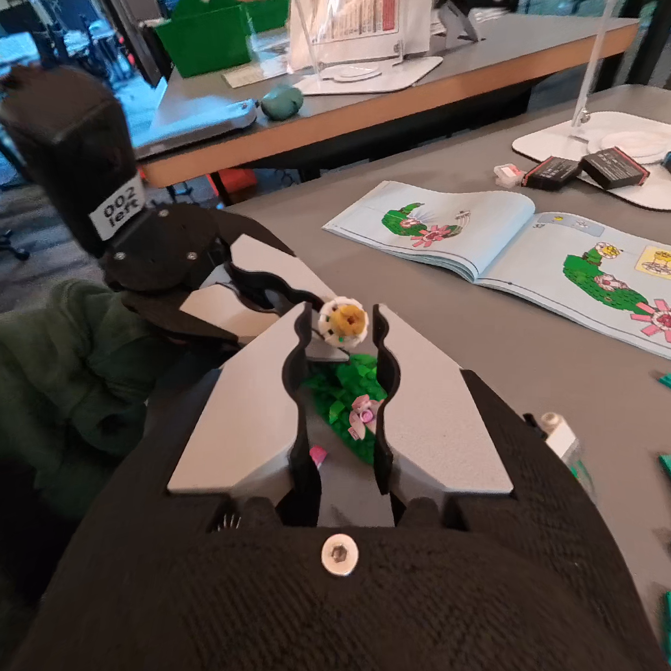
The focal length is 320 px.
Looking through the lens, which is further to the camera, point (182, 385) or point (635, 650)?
point (182, 385)

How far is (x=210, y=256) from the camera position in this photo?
0.680 feet

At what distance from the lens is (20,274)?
76.87 inches

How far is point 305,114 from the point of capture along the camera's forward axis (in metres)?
0.425

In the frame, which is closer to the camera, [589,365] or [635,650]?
[635,650]

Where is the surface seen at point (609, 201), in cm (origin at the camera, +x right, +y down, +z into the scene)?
(28.3, -13.8, 32.0)

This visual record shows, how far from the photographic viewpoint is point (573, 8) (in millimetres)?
2681

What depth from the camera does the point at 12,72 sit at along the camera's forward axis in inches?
103.68

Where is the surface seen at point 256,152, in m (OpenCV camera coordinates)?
(-0.106, -0.248, 0.433)

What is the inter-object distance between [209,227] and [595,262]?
309mm

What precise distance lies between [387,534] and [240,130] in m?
0.505

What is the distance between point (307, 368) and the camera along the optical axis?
8.31 inches

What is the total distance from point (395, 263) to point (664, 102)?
0.485 meters

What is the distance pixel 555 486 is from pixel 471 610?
3.3 centimetres

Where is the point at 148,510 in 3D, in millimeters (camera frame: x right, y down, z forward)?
(-35, 33, 61)

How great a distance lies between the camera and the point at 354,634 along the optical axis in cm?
4.2

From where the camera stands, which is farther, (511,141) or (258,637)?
(511,141)

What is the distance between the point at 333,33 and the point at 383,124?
247 millimetres

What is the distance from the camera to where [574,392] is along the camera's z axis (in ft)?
0.669

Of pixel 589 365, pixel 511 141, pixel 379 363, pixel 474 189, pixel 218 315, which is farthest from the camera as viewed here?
pixel 511 141

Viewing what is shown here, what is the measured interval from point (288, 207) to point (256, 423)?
0.406m

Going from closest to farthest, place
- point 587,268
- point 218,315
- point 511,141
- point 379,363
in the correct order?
point 379,363
point 218,315
point 587,268
point 511,141

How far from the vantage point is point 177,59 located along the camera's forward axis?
0.797m
